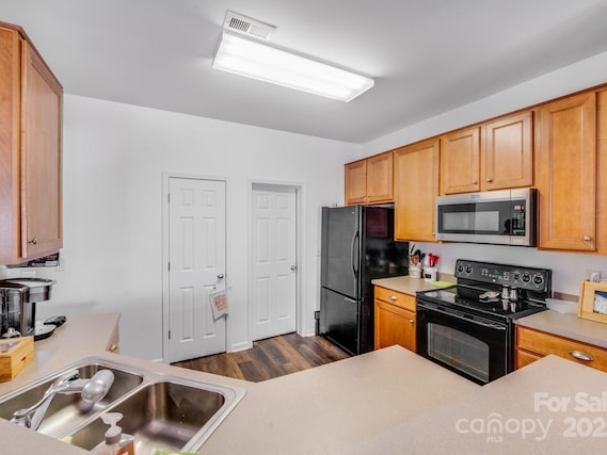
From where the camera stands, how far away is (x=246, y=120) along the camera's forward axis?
319cm

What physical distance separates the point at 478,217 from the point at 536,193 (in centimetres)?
40

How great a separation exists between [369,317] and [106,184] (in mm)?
2828

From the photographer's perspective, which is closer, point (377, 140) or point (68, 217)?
point (68, 217)

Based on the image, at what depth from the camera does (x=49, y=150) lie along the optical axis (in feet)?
4.74

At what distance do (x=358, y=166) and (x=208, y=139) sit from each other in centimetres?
177

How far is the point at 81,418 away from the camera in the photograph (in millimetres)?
1215

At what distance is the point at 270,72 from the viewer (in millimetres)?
2024

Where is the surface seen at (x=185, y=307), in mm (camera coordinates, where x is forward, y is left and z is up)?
(3053, 1218, -821)

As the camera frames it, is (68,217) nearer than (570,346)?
No

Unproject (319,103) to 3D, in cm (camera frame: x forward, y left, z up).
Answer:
(272, -15, 114)

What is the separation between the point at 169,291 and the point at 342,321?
186cm

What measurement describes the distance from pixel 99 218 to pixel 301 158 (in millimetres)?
2211

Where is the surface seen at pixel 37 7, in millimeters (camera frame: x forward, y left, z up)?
(1544, 1383, 1145)

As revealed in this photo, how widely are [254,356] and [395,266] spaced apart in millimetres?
1816

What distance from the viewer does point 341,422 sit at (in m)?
0.87

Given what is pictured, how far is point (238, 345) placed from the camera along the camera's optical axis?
333 centimetres

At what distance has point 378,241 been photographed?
3.14 meters

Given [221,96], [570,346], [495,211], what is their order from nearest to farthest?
[570,346] < [495,211] < [221,96]

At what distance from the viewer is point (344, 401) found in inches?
38.3

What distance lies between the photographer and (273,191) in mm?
3651

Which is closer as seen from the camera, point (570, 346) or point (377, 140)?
point (570, 346)

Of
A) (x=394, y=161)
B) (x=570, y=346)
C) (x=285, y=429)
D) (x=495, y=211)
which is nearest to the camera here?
(x=285, y=429)
